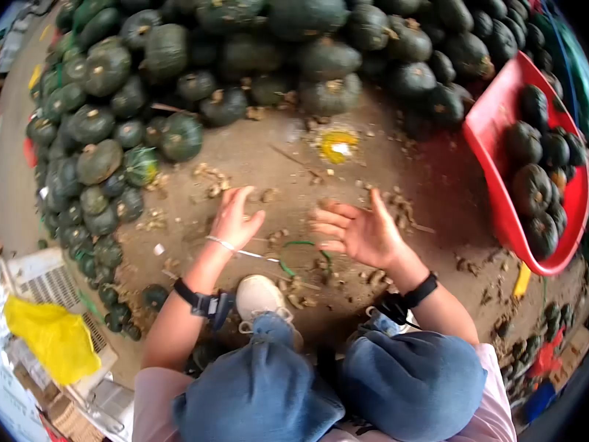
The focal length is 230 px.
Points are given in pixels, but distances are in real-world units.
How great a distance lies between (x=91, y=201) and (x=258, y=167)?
0.41 meters

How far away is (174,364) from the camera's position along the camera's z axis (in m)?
0.23

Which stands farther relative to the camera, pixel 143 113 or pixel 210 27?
pixel 143 113

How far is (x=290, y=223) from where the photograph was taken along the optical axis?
0.48 meters

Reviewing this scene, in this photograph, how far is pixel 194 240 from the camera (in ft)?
1.63

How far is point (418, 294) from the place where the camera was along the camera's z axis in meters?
0.31

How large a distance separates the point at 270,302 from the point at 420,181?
423 millimetres

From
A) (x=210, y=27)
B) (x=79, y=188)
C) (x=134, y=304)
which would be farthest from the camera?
(x=134, y=304)

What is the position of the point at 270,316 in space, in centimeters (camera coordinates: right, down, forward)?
(-4.8, 19.4, 42.9)

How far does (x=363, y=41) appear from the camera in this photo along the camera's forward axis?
253mm

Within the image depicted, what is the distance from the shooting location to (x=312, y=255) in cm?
49.0

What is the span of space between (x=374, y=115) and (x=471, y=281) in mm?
521

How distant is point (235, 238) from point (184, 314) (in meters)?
0.15

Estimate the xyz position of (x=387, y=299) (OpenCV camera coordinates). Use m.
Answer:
(0.158, 0.131, 0.342)

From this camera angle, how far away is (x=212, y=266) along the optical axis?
332 millimetres

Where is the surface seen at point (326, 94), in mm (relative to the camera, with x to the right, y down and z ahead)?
(59, -225, 355)

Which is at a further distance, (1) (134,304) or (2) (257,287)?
(1) (134,304)

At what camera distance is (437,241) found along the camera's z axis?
1.516ft

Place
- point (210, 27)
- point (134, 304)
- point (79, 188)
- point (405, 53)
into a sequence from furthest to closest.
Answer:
point (134, 304) > point (79, 188) > point (405, 53) > point (210, 27)

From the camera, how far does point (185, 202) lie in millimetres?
482

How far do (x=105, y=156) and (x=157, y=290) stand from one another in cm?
35.4

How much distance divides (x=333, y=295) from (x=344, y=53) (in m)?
0.49

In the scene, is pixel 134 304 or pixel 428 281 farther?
pixel 134 304
